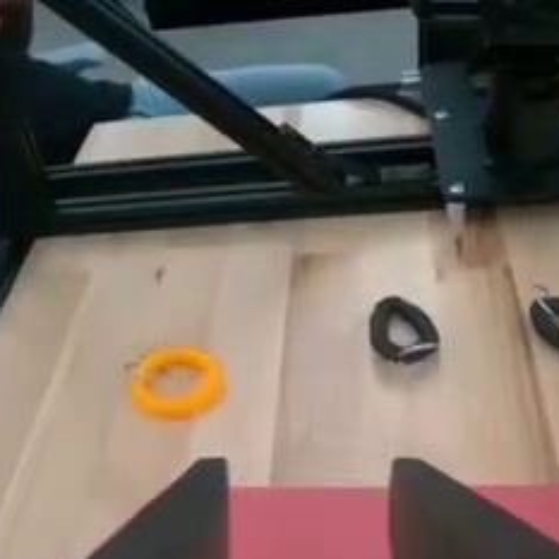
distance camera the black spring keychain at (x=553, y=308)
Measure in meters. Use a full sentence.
In this image, the depth of the black spring keychain at (x=553, y=308) is roughly 0.441 m.
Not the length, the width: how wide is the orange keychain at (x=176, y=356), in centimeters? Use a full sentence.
To fit around the orange keychain at (x=176, y=356), the fingers should spread 5.4 cm.
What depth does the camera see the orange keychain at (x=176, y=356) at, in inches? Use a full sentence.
In camera coordinates, the orange keychain at (x=176, y=356) has a depth of 18.1 in.
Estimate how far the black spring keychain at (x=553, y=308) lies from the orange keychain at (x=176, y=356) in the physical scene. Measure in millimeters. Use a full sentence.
The vector from the orange keychain at (x=176, y=356) to the black spring keychain at (x=553, y=308) has a length of 219 mm.
